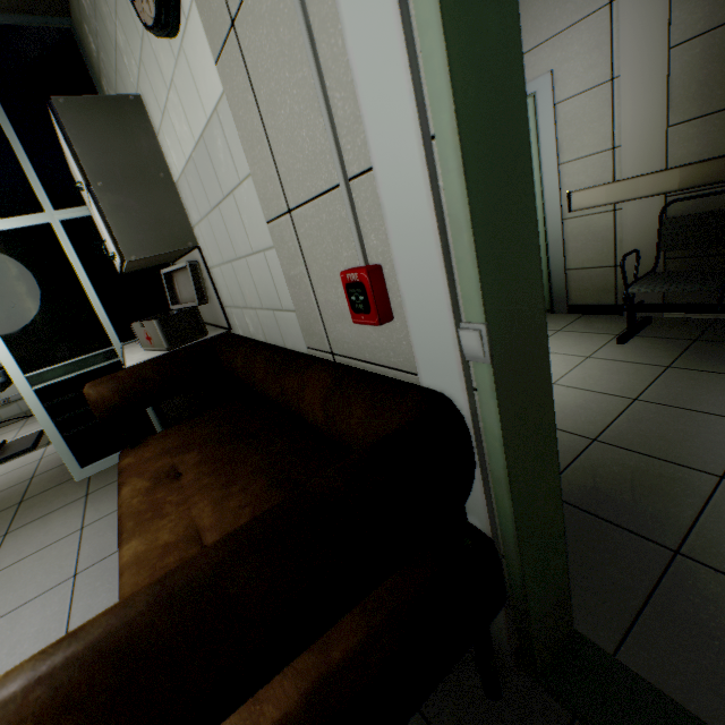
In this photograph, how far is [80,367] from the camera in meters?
2.99

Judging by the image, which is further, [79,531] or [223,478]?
[79,531]

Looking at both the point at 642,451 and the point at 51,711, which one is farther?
the point at 642,451

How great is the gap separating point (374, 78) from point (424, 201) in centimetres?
23

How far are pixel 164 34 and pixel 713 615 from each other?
2.61m

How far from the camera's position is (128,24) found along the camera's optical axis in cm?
169

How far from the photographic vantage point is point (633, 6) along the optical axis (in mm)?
2574

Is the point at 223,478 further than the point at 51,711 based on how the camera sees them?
Yes

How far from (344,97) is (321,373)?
71 cm

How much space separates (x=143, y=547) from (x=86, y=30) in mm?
3302

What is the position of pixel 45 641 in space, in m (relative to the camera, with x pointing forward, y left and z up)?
(1.63, 1.42, -1.26)

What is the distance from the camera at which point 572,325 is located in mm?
3496

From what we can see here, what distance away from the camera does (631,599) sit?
3.92 feet

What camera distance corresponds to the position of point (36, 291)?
2.78 meters

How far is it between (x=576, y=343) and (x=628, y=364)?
56cm

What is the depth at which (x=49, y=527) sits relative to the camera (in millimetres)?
2516

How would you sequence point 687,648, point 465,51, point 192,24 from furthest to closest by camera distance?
point 192,24 → point 687,648 → point 465,51

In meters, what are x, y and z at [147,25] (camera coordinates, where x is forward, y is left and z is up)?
(1.35, 0.80, 1.26)

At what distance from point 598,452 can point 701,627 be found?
0.86 metres

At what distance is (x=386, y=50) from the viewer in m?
0.61

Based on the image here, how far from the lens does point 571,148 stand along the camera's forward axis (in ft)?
10.6

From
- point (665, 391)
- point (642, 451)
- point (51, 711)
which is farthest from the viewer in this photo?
point (665, 391)

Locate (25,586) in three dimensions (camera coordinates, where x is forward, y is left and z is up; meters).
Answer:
(2.01, 1.87, -1.24)
